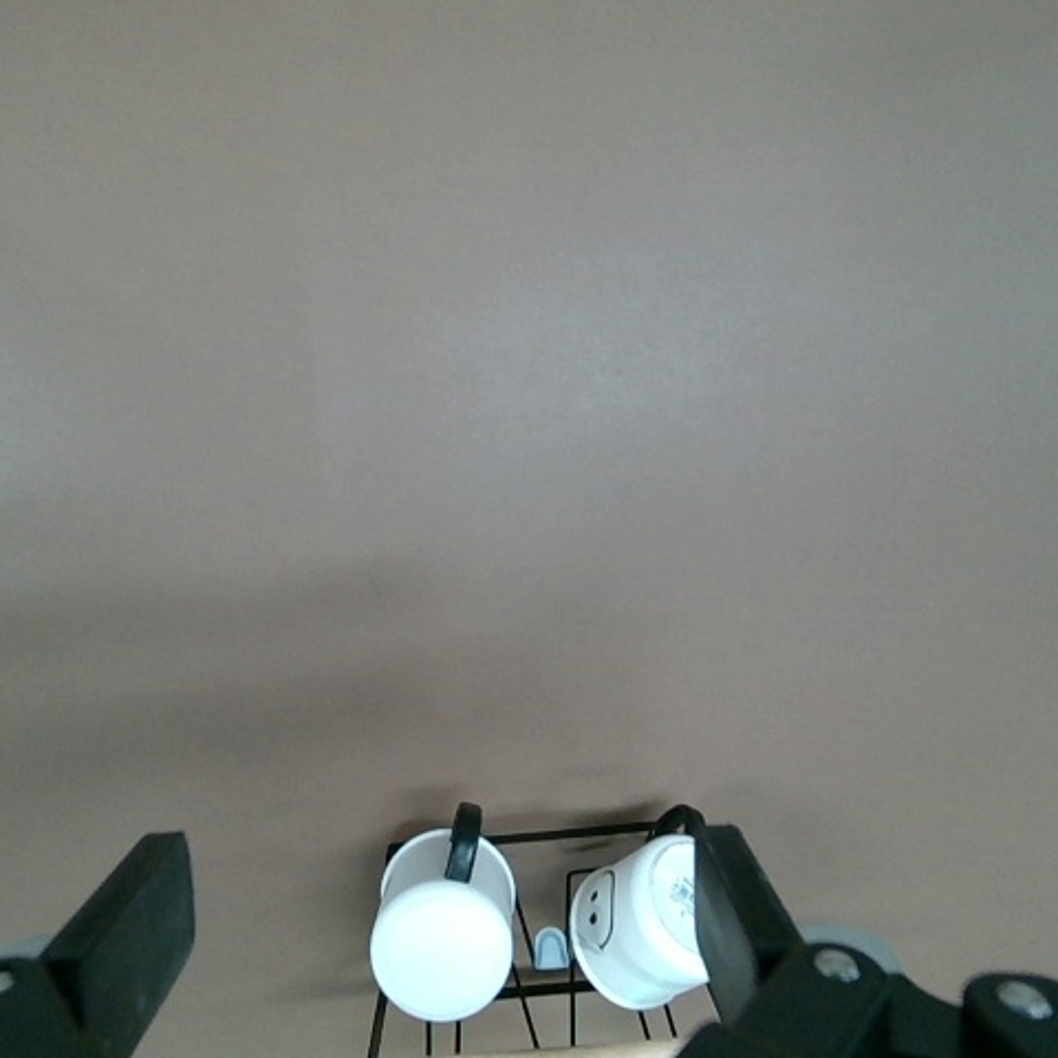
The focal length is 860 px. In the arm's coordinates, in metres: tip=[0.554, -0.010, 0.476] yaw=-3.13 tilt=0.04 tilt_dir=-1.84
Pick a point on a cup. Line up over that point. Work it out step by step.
Cup: pixel (439, 946)
Where the gripper would land: (475, 560)
Error right in the image ≈ -0.024 m
Error up in the image ≈ -0.219 m
Image right, in the arm's axes = (cos(yaw), sin(yaw)) = (cos(-3.13), sin(-3.13)) = (-1.000, -0.012)
Image up, in the arm's axes = (-sin(yaw), cos(yaw)) = (0.012, -1.000)
Move = error right × image right + error up × image up = -0.024 × (-1.000, -0.012) + (-0.219) × (0.012, -1.000) = (0.021, 0.219) m
New position = tip + move = (0.554, -0.010) + (0.021, 0.219) = (0.575, 0.209) m
Distance to move = √(0.021² + 0.219²) = 0.220 m
Lined up before the move (within 0.02 m)? 0.220 ≥ 0.02, so no
